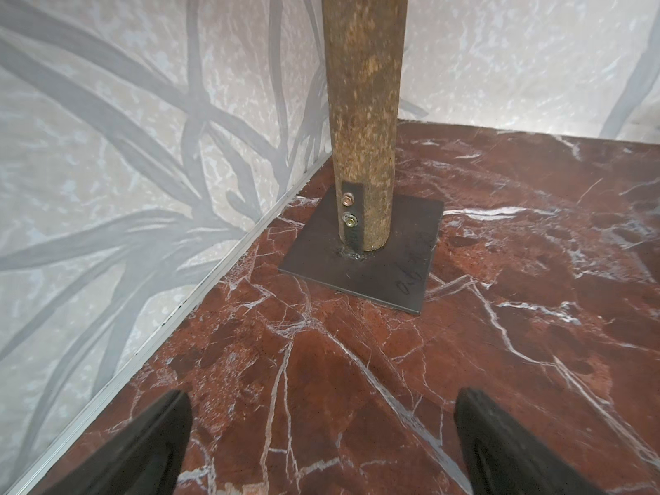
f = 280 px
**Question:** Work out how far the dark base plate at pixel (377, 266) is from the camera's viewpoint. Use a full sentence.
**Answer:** From the lens, the dark base plate at pixel (377, 266) is about 271 mm away.

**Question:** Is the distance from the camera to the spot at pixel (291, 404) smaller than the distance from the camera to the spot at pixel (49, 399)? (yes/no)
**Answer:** yes

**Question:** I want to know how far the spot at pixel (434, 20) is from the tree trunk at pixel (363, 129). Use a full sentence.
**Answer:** The distance of the spot at pixel (434, 20) from the tree trunk at pixel (363, 129) is about 331 mm.

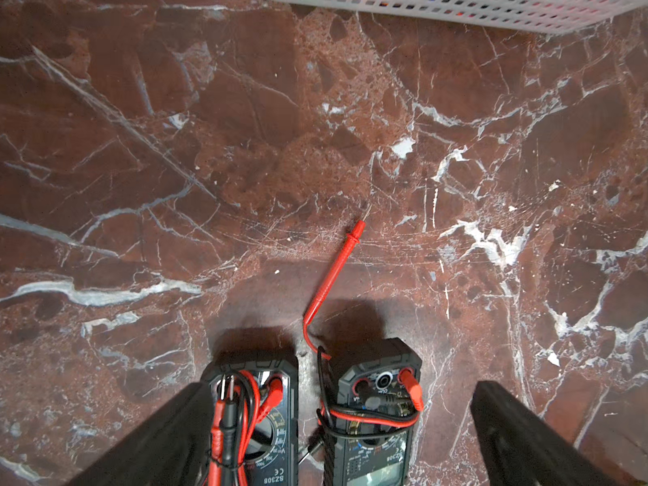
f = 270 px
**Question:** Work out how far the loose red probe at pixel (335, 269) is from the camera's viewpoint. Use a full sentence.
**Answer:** From the lens, the loose red probe at pixel (335, 269) is about 215 mm away.

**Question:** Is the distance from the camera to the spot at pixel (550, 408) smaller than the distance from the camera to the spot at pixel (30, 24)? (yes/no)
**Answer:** no

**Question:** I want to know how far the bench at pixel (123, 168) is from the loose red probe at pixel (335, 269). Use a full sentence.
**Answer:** The distance of the bench at pixel (123, 168) from the loose red probe at pixel (335, 269) is about 164 mm.

